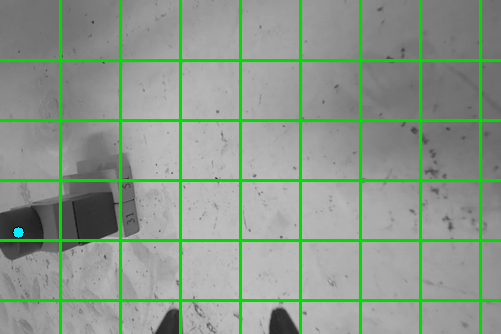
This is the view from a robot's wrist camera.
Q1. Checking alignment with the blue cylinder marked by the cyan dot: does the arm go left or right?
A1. left

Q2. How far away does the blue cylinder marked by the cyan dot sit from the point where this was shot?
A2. 7.3 inches

